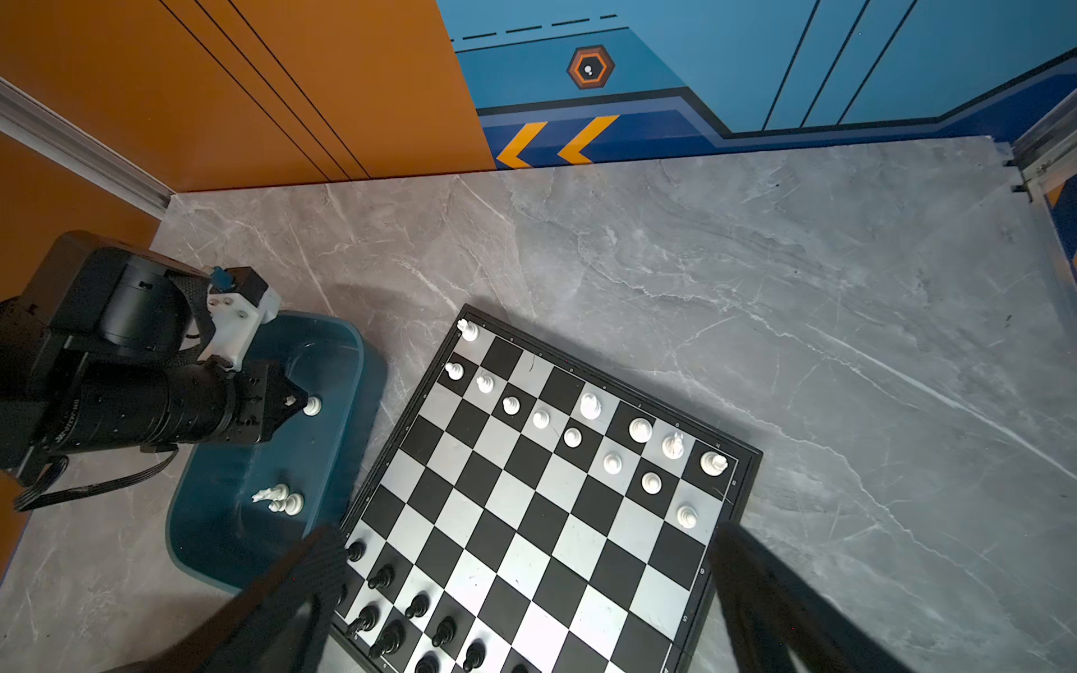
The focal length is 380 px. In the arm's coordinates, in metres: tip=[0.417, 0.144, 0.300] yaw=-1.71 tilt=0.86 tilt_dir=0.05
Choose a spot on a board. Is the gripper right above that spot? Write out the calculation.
Board: at (558, 562)
Where the gripper would land: (588, 498)
Gap right in the image ≈ -0.029 m
Gap up in the image ≈ -0.047 m
Image right, in the arm's axes = (cos(yaw), sin(yaw)) = (cos(-1.71), sin(-1.71)) = (-0.139, -0.990)
Image up, in the arm's axes = (-sin(yaw), cos(yaw)) = (0.990, -0.139)
Move = gap right × image right + gap up × image up = -0.029 × (-0.139, -0.990) + (-0.047) × (0.990, -0.139) = (-0.042, 0.035) m
Goal = tip + move = (0.417, 0.144) + (-0.042, 0.035) = (0.375, 0.179) m
Length of the move = √((-0.042)² + 0.035²) = 0.055 m
Lined up (within 0.02 m)? 0.055 ≥ 0.02, so no
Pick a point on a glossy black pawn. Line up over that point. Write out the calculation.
Glossy black pawn: at (477, 650)
Where the gripper would land: (588, 498)
Gap right in the image ≈ -0.100 m
Gap up in the image ≈ -0.110 m
Image right, in the arm's axes = (cos(yaw), sin(yaw)) = (cos(-1.71), sin(-1.71)) = (-0.139, -0.990)
Image up, in the arm's axes = (-sin(yaw), cos(yaw)) = (0.990, -0.139)
Move = gap right × image right + gap up × image up = -0.100 × (-0.139, -0.990) + (-0.110) × (0.990, -0.139) = (-0.095, 0.114) m
Goal = tip + move = (0.417, 0.144) + (-0.095, 0.114) = (0.322, 0.258) m
Length of the move = √((-0.095)² + 0.114²) = 0.148 m
Lined up already (within 0.02 m)? 0.148 ≥ 0.02, so no
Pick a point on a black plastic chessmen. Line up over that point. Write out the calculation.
Black plastic chessmen: at (420, 604)
Where the gripper would land: (588, 498)
Gap right in the image ≈ -0.150 m
Gap up in the image ≈ -0.080 m
Image right, in the arm's axes = (cos(yaw), sin(yaw)) = (cos(-1.71), sin(-1.71)) = (-0.139, -0.990)
Image up, in the arm's axes = (-sin(yaw), cos(yaw)) = (0.990, -0.139)
Move = gap right × image right + gap up × image up = -0.150 × (-0.139, -0.990) + (-0.080) × (0.990, -0.139) = (-0.058, 0.160) m
Goal = tip + move = (0.417, 0.144) + (-0.058, 0.160) = (0.359, 0.304) m
Length of the move = √((-0.058)² + 0.160²) = 0.170 m
Lined up already (within 0.02 m)? 0.170 ≥ 0.02, so no
